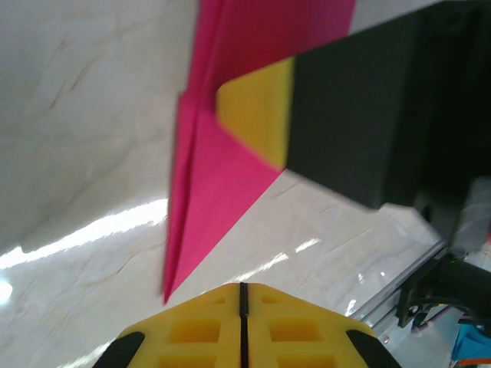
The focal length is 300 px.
How far is the pink paper at (242, 36) from my fingertips? Answer: 4.1 in
